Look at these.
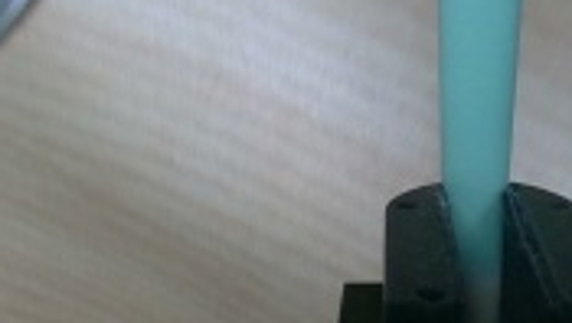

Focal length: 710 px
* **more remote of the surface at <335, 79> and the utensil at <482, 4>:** The surface at <335, 79>
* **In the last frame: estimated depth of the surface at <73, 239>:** 16 cm
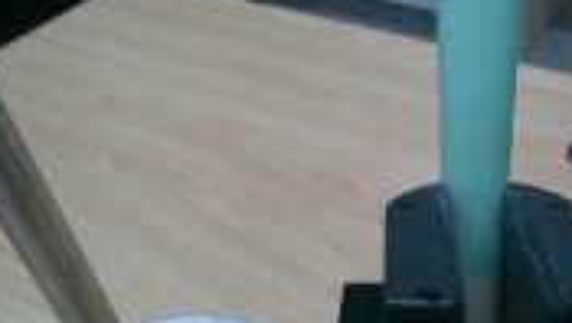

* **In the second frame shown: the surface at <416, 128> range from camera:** 51 cm
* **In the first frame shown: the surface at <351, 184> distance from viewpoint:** 15 cm
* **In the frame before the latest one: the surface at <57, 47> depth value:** 17 cm
